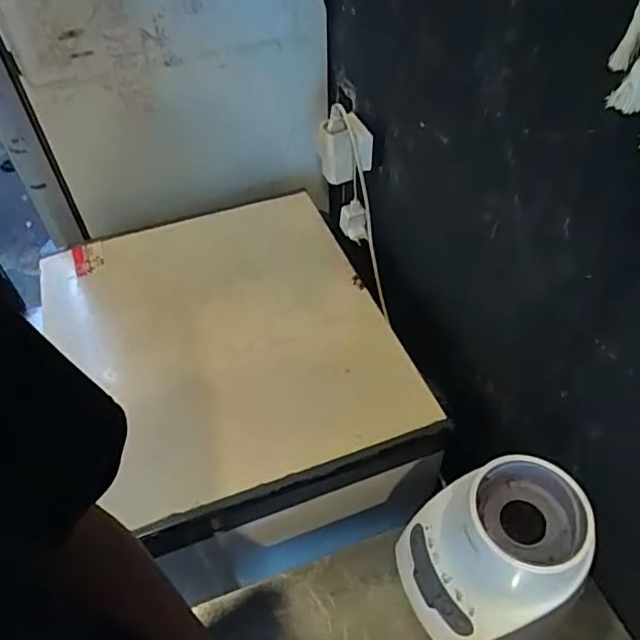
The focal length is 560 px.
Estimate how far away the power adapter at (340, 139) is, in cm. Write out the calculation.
Edge pixels: (336, 103), (336, 185)
True span ≈ 12.3 cm
Span in pixels = 185 − 103 = 82 px
Depth = focal length × true span ÷ span in pixels = 560 × 12.3 ÷ 82 = 84.0 cm
